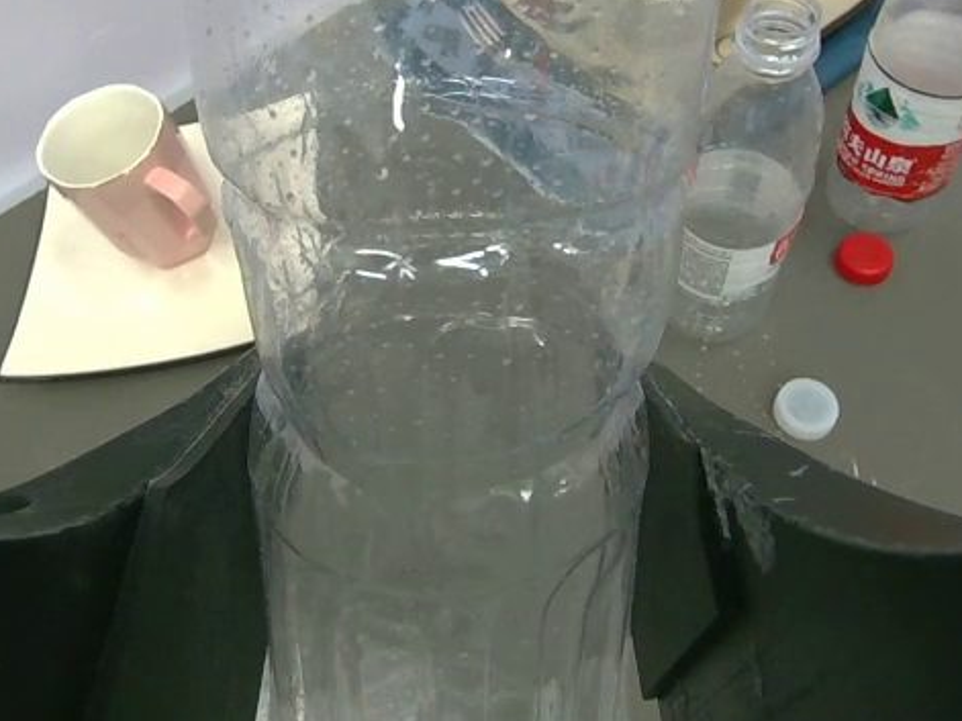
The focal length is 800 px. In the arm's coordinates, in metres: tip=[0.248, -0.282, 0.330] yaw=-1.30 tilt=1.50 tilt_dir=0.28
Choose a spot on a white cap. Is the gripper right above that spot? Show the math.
White cap: pixel (805, 409)
Going straight down, the gripper lands at: (552, 655)
Offset right in the picture ≈ 0.147 m
Offset up in the picture ≈ 0.117 m
Picture right, in the arm's axes = (cos(yaw), sin(yaw)) = (cos(-1.30), sin(-1.30)) = (0.267, -0.964)
Picture up, in the arm's axes = (-sin(yaw), cos(yaw)) = (0.964, 0.267)
Move = offset right × picture right + offset up × picture up = 0.147 × (0.267, -0.964) + 0.117 × (0.964, 0.267) = (0.152, -0.110) m
New position = tip + move = (0.248, -0.282) + (0.152, -0.110) = (0.400, -0.392) m
Distance to move = √(0.152² + (-0.110)²) = 0.188 m
Lined up (within 0.02 m)? 0.188 ≥ 0.02, so no
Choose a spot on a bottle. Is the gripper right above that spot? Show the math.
Bottle: pixel (954, 21)
Going straight down, the gripper lands at: (552, 655)
Offset right in the picture ≈ 0.214 m
Offset up in the picture ≈ 0.234 m
Picture right, in the arm's axes = (cos(yaw), sin(yaw)) = (cos(-1.30), sin(-1.30)) = (0.267, -0.964)
Picture up, in the arm's axes = (-sin(yaw), cos(yaw)) = (0.964, 0.267)
Move = offset right × picture right + offset up × picture up = 0.214 × (0.267, -0.964) + 0.234 × (0.964, 0.267) = (0.283, -0.144) m
New position = tip + move = (0.248, -0.282) + (0.283, -0.144) = (0.531, -0.426) m
Distance to move = √(0.283² + (-0.144)²) = 0.318 m
Lined up (within 0.02 m)? 0.318 ≥ 0.02, so no
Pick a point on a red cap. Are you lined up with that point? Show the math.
Red cap: pixel (864, 260)
Going straight down, the gripper lands at: (552, 655)
Offset right in the picture ≈ 0.201 m
Offset up in the picture ≈ 0.206 m
Picture right, in the arm's axes = (cos(yaw), sin(yaw)) = (cos(-1.30), sin(-1.30)) = (0.267, -0.964)
Picture up, in the arm's axes = (-sin(yaw), cos(yaw)) = (0.964, 0.267)
Move = offset right × picture right + offset up × picture up = 0.201 × (0.267, -0.964) + 0.206 × (0.964, 0.267) = (0.252, -0.139) m
New position = tip + move = (0.248, -0.282) + (0.252, -0.139) = (0.500, -0.421) m
Distance to move = √(0.252² + (-0.139)²) = 0.288 m
Lined up (within 0.02 m)? 0.288 ≥ 0.02, so no
